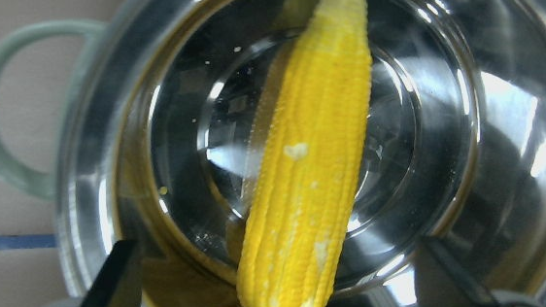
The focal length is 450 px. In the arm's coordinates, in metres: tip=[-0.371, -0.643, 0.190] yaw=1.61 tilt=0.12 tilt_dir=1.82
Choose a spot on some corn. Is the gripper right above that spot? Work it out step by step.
Corn: at (295, 230)
Going straight down, the gripper lands at: (236, 162)
Error right in the image ≈ 0.022 m
Error up in the image ≈ -0.018 m
Image right, in the arm's axes = (cos(yaw), sin(yaw)) = (cos(1.61), sin(1.61)) = (-0.039, 0.999)
Image up, in the arm's axes = (-sin(yaw), cos(yaw)) = (-0.999, -0.039)
Move = error right × image right + error up × image up = 0.022 × (-0.039, 0.999) + (-0.018) × (-0.999, -0.039) = (0.017, 0.023) m
Goal = tip + move = (-0.371, -0.643) + (0.017, 0.023) = (-0.354, -0.620) m
Length of the move = √(0.017² + 0.023²) = 0.029 m
Lined up (within 0.02 m)? 0.029 ≥ 0.02, so no
